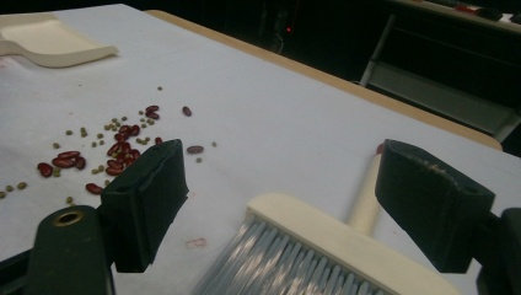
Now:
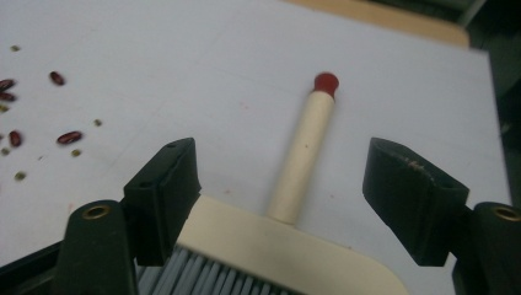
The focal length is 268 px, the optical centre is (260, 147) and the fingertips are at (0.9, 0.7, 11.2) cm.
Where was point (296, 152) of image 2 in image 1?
[364, 193]
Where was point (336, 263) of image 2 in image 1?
[406, 273]
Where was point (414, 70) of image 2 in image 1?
[456, 157]
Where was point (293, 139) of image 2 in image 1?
[360, 185]
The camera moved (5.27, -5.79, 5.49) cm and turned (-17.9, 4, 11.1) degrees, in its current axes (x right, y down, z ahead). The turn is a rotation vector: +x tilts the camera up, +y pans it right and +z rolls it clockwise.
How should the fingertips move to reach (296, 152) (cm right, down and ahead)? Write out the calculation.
Match in image 1: (364, 193)
Lens distortion: small
Without the rotation = (364, 193) rotated by (17.9, -4, -11.1) degrees = (342, 90)
Parallax in y = 90 - 152 = -62 px
Pixels from centre = 90 - 147 = -57 px
Depth = (focal length * move down - pixels from centre * move ahead) / parallax = (268 * (-5.79) - (-57) * 5.49) / (-62) = (-1551.72 - (-312.93)) / (-62) = -1238.79 / (-62) = 20.0 cm
Right of the camera = (x - centre x) * depth / focal length = (296 - 260) * 20.0 / 268 = 2.7 cm
Down from the camera = (y - centre y) * depth / focal length = (152 - 147) * 20.0 / 268 = 0.4 cm
Offset = (right, down, depth) - fingertips = (2.7, 0.4, 20.0) - (0.9, 0.7, 11.2) = (1.8, -0.3, 8.8) cm
Would closing now pinch that exact spot? no
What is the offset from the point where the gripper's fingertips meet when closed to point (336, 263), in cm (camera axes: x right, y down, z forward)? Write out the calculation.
Match in image 1: (406, 273)
Lens distortion: small
Without the rotation = (406, 273) rotated by (17.9, -4, -11.1) degrees = (385, 155)
Parallax in y = 155 - 263 = -108 px
Pixels from centre = 155 - 147 = 8 px
Depth = (focal length * move down - pixels from centre * move ahead) / parallax = (268 * (-5.79) - 8 * 5.49) / (-108) = (-1551.72 - 43.92) / (-108) = -1595.64 / (-108) = 14.8 cm
Right of the camera = (x - centre x) * depth / focal length = (336 - 260) * 14.8 / 268 = 4.2 cm
Down from the camera = (y - centre y) * depth / focal length = (263 - 147) * 14.8 / 268 = 6.4 cm
Offset = (right, down, depth) - fingertips = (4.2, 6.4, 14.8) - (0.9, 0.7, 11.2) = (3.3, 5.7, 3.6) cm
Would closing now pinch that exact spot? no
